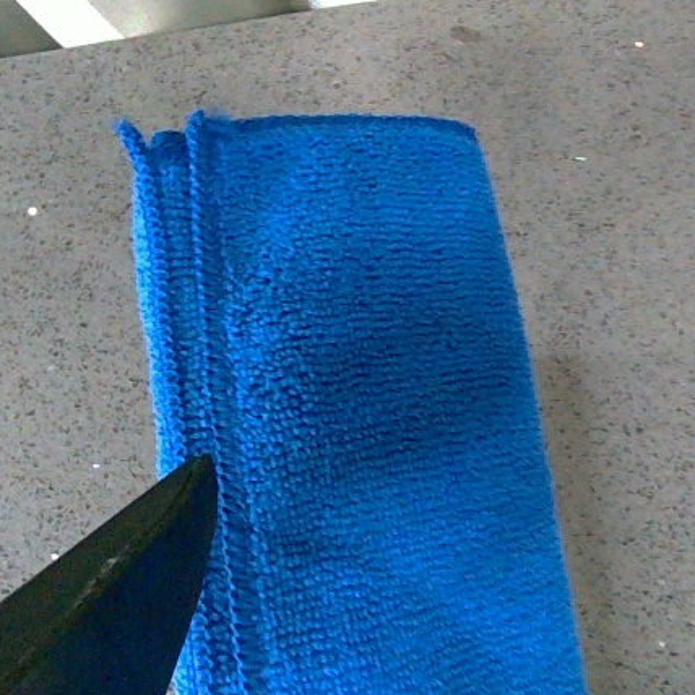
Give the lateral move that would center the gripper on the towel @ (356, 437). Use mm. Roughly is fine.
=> 20 mm left
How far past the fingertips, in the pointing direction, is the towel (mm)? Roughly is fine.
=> Approx. 29 mm
